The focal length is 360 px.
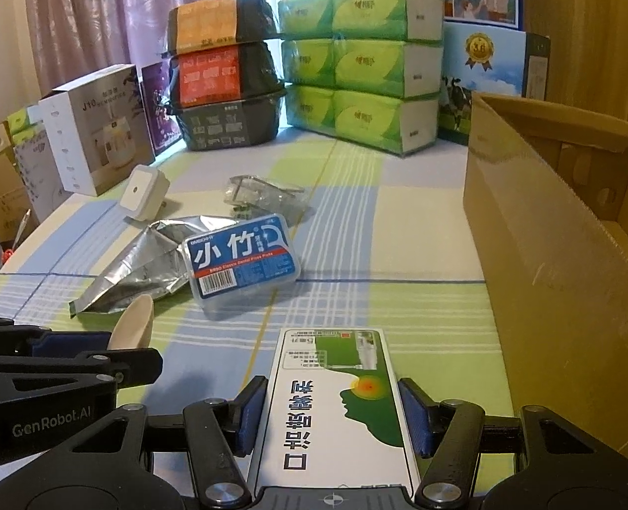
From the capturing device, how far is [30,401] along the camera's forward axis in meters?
0.07

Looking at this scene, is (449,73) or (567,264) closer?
(567,264)

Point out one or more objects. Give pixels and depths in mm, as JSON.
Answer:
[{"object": "checked tablecloth", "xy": [383, 251], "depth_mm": 328}, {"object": "open cardboard box", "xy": [582, 231], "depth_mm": 119}, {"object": "green-and-white medicine box", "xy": [336, 400], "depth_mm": 119}]

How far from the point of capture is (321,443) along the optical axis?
0.342 feet

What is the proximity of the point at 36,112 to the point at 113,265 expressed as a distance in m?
1.30

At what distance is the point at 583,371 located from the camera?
4.36 inches

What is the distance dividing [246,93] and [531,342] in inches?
20.52

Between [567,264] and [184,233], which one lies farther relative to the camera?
[184,233]

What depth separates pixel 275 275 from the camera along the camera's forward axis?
280 millimetres

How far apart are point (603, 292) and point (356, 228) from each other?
0.27 meters

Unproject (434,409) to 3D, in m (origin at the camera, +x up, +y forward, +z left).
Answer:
(-0.043, 0.095, -0.034)

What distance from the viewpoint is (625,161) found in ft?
0.97

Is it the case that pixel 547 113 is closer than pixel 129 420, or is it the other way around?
pixel 129 420

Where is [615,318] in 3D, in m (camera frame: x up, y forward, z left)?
(-0.018, 0.093, -0.100)

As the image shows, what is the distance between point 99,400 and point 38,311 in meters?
0.29

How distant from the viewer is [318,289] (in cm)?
29.4

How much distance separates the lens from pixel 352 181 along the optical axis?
45.3cm

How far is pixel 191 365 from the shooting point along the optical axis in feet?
0.79
